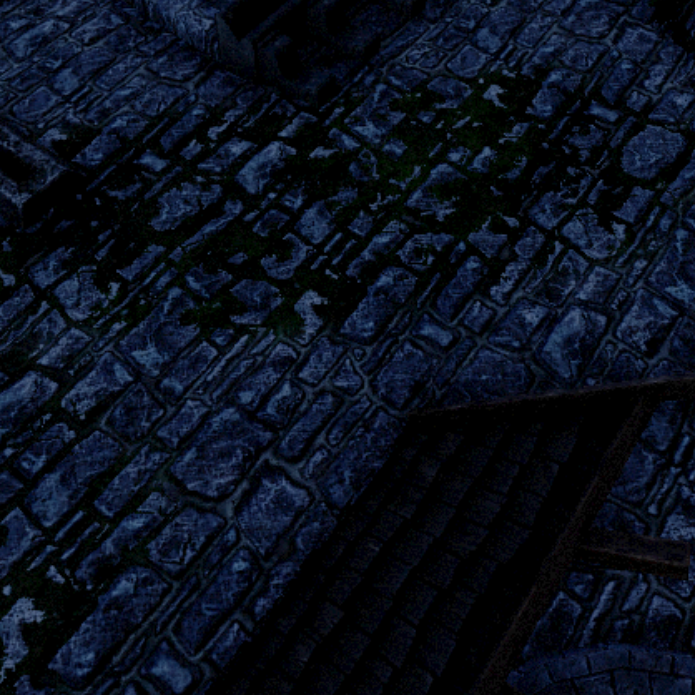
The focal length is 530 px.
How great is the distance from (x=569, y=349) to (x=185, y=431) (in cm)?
345

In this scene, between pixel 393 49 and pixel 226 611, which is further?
pixel 393 49

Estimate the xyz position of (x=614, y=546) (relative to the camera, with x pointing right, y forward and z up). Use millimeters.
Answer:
(1575, 3269, -1211)

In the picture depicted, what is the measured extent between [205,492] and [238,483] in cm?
28

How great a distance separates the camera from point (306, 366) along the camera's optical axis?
4.72m

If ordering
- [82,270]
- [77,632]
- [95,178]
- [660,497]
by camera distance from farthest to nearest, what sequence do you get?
1. [95,178]
2. [82,270]
3. [660,497]
4. [77,632]

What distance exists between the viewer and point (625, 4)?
7595mm

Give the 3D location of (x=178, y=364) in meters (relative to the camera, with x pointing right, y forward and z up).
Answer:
(-1.52, 4.62, -0.17)

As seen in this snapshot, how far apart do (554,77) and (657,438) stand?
4390 millimetres

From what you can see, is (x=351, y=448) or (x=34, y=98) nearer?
(x=351, y=448)

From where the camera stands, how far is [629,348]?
5.08 metres

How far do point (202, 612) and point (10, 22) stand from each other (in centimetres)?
748

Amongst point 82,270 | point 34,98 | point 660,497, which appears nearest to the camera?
point 660,497

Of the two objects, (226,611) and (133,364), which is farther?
(133,364)

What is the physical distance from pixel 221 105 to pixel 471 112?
9.15 feet

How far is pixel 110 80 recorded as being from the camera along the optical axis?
6.36 meters

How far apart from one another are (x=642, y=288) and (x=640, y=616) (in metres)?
2.95

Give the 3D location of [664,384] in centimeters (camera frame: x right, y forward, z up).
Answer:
(209, 383, -29)

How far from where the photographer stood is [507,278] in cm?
536

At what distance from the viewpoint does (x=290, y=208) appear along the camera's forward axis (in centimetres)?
560

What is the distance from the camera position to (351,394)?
4616 mm

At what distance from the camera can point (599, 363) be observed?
4.98 m

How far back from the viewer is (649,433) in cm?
468
